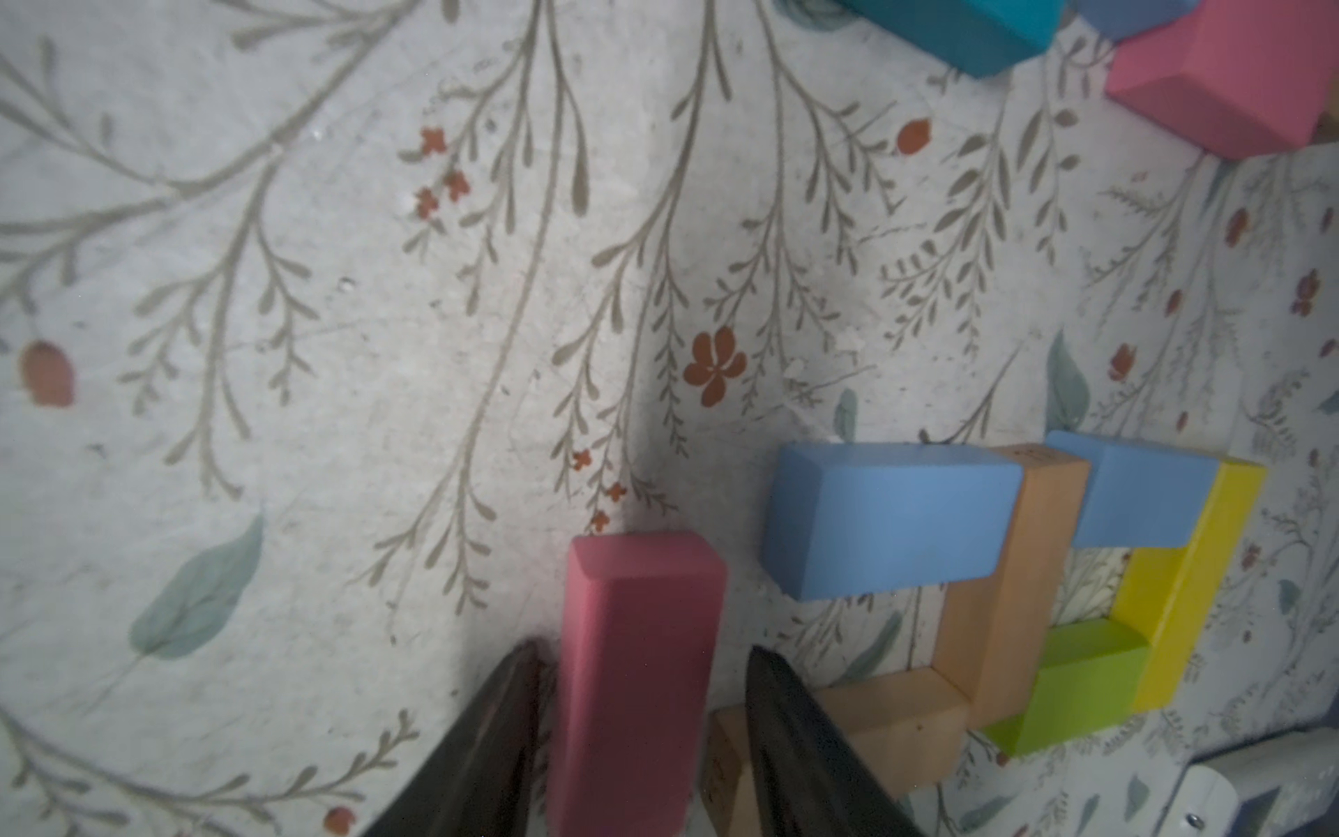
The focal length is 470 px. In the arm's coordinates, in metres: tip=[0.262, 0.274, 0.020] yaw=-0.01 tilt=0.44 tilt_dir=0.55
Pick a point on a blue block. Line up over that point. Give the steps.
Blue block: pixel (881, 515)
Going straight down, the gripper lands at: (652, 678)
Gap right in the image ≈ 0.051 m
Gap up in the image ≈ 0.028 m
Image right, in the arm's axes = (cos(yaw), sin(yaw)) = (cos(-0.01), sin(-0.01)) = (1.000, -0.010)
Image up, in the arm's axes = (-sin(yaw), cos(yaw)) = (0.010, 1.000)
Move = gap right * image right + gap up * image up = 0.051 * (1.000, -0.010) + 0.028 * (0.010, 1.000) = (0.051, 0.027) m
New position = tip + move = (0.262, 0.274) + (0.051, 0.027) = (0.313, 0.301) m
Distance to move = sqrt(0.051^2 + 0.027^2) = 0.058 m
Lined up already (within 0.02 m)? 0.058 >= 0.02, so no
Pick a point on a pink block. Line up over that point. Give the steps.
Pink block: pixel (644, 602)
Going straight down, the gripper lands at: (652, 678)
Gap right in the image ≈ -0.004 m
Gap up in the image ≈ 0.020 m
Image right, in the arm's axes = (cos(yaw), sin(yaw)) = (cos(-0.01), sin(-0.01)) = (1.000, -0.010)
Image up, in the arm's axes = (-sin(yaw), cos(yaw)) = (0.010, 1.000)
Move = gap right * image right + gap up * image up = -0.004 * (1.000, -0.010) + 0.020 * (0.010, 1.000) = (-0.004, 0.020) m
New position = tip + move = (0.262, 0.274) + (-0.004, 0.020) = (0.258, 0.294) m
Distance to move = sqrt((-0.004)^2 + 0.020^2) = 0.02040 m
Lined up already (within 0.02 m)? 0.02040 >= 0.02, so no
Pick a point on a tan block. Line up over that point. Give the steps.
Tan block: pixel (997, 608)
Going straight down, the gripper lands at: (652, 678)
Gap right in the image ≈ 0.098 m
Gap up in the image ≈ -0.005 m (measured parallel to the ground, though from here the point appears above the landing spot)
Image right, in the arm's axes = (cos(yaw), sin(yaw)) = (cos(-0.01), sin(-0.01)) = (1.000, -0.010)
Image up, in the arm's axes = (-sin(yaw), cos(yaw)) = (0.010, 1.000)
Move = gap right * image right + gap up * image up = 0.098 * (1.000, -0.010) + (-0.005) * (0.010, 1.000) = (0.098, -0.006) m
New position = tip + move = (0.262, 0.274) + (0.098, -0.006) = (0.360, 0.268) m
Distance to move = sqrt(0.098^2 + (-0.006)^2) = 0.098 m
Lined up already (within 0.02 m)? 0.098 >= 0.02, so no
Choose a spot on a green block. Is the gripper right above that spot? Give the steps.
Green block: pixel (1095, 655)
Going straight down, the gripper lands at: (652, 678)
Gap right in the image ≈ 0.152 m
Gap up in the image ≈ -0.034 m (measured parallel to the ground, though from here the point appears above the landing spot)
Image right, in the arm's axes = (cos(yaw), sin(yaw)) = (cos(-0.01), sin(-0.01)) = (1.000, -0.010)
Image up, in the arm's axes = (-sin(yaw), cos(yaw)) = (0.010, 1.000)
Move = gap right * image right + gap up * image up = 0.152 * (1.000, -0.010) + (-0.034) * (0.010, 1.000) = (0.152, -0.036) m
New position = tip + move = (0.262, 0.274) + (0.152, -0.036) = (0.414, 0.238) m
Distance to move = sqrt(0.152^2 + (-0.036)^2) = 0.156 m
Lined up (within 0.02 m)? 0.156 >= 0.02, so no
